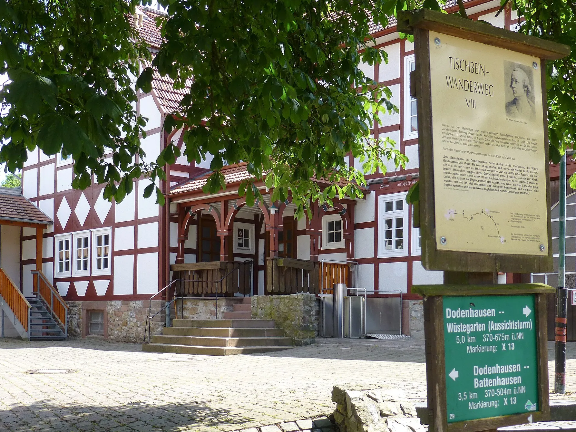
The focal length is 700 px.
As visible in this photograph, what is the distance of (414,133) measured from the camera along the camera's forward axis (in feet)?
49.5

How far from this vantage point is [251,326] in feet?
46.5

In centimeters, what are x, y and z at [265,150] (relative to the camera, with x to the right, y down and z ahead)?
(-17, -51, 538)

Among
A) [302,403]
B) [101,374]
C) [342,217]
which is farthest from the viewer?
[342,217]

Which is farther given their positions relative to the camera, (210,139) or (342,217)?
(342,217)

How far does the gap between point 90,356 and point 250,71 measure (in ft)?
32.0

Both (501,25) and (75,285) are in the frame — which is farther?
(75,285)

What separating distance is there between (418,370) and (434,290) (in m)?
6.57

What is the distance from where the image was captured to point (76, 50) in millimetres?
6311

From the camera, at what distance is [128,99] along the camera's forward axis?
667 cm

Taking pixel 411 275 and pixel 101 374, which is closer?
pixel 101 374

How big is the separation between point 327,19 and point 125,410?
174 inches

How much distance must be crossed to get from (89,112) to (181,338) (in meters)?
10.7

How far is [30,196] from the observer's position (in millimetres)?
22881

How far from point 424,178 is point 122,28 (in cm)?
491

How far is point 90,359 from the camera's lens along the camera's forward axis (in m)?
12.9

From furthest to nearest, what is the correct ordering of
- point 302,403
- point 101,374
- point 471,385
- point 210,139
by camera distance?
point 101,374 > point 302,403 > point 210,139 > point 471,385

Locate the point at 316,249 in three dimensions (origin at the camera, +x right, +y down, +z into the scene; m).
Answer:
(0.64, 0.75, 15.52)

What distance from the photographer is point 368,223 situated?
52.2 feet

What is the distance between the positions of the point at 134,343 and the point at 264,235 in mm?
4464

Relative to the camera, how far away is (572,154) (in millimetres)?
13102

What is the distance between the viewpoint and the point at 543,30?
18.5 ft

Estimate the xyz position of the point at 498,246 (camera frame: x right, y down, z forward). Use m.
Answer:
(0.91, 0.13, 3.02)
